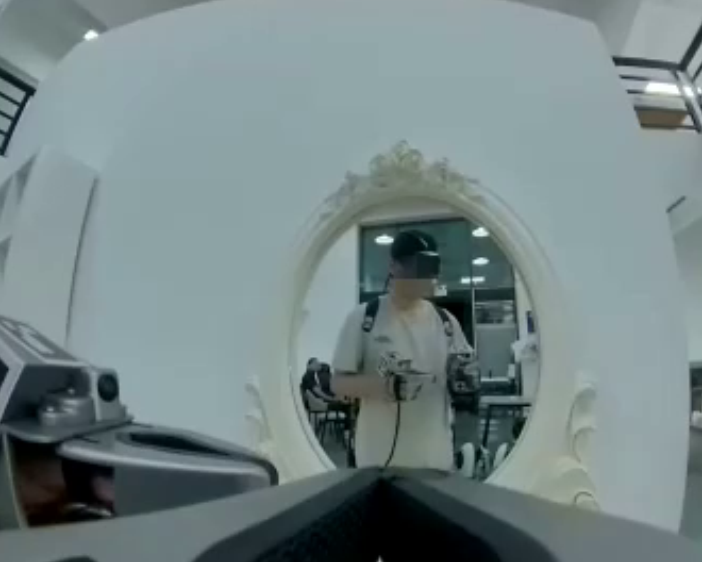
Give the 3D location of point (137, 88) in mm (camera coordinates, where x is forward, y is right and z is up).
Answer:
(1156, -922, 834)

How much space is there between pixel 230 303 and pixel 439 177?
0.495 metres

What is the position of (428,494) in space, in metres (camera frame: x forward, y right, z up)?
(0.085, 0.023, -0.066)

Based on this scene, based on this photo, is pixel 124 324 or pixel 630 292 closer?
pixel 630 292

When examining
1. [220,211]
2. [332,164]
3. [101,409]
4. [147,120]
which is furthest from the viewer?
[147,120]

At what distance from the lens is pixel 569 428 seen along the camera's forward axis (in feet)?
1.289

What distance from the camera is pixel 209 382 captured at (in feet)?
2.167

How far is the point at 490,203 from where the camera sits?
0.510 meters

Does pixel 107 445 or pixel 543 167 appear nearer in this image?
pixel 107 445

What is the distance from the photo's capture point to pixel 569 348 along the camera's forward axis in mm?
424

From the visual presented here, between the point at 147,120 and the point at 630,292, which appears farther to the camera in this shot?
the point at 147,120

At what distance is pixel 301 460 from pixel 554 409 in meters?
0.446

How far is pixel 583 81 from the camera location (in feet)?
1.761

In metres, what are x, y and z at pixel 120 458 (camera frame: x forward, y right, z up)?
(0.114, -0.104, -0.076)

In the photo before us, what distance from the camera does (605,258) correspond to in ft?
1.465

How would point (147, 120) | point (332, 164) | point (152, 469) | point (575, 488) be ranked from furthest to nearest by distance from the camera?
point (147, 120) > point (332, 164) > point (575, 488) > point (152, 469)

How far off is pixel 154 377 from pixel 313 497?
33.53 inches

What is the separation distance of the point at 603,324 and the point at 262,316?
2.032 ft

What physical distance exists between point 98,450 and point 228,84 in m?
1.069

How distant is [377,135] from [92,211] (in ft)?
3.647

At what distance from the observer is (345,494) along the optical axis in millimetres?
87

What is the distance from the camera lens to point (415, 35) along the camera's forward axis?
0.693 metres

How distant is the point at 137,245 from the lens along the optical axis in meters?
0.883
